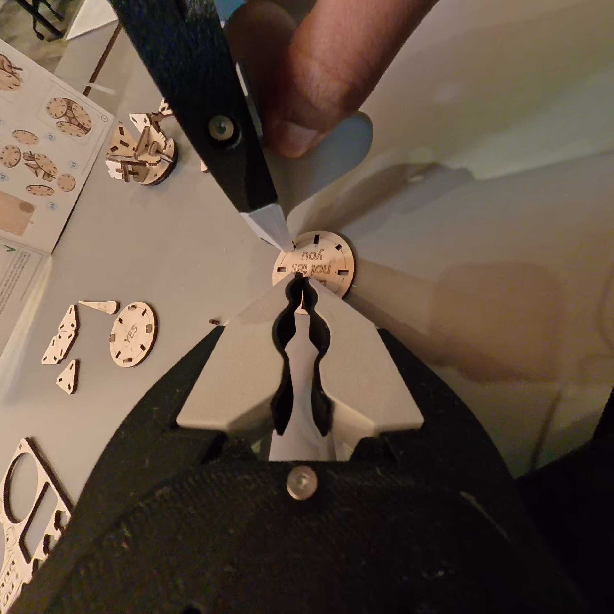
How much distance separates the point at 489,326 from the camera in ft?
0.382

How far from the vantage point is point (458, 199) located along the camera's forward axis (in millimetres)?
134

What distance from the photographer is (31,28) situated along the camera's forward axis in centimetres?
310.6

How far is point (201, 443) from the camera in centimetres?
6.0

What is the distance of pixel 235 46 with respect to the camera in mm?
65

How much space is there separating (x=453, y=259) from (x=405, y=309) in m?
0.034

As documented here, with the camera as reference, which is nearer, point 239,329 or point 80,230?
point 239,329

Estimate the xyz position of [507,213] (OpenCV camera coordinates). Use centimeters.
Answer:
(9.6, -4.5, 12.3)

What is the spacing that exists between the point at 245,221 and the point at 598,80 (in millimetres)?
199

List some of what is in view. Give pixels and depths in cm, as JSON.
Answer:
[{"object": "grey table", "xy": [166, 265], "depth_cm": 21.4}, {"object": "instruction sheet", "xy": [43, 149], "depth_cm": 27.8}, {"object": "cut-out wooden sheet", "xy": [23, 491], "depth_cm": 22.3}, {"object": "round wooden disc", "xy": [329, 262], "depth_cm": 15.2}, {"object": "half-built wooden model", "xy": [143, 156], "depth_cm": 21.6}]

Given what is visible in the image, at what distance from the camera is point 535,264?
115 mm

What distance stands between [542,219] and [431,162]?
6.1 cm

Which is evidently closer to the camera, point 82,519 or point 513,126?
point 82,519

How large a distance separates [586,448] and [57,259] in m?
0.445

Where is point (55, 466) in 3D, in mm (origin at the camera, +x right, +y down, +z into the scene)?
(-209, 132, 214)

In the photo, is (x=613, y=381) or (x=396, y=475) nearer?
(x=396, y=475)

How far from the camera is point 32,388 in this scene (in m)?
0.253

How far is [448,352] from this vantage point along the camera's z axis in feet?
0.396
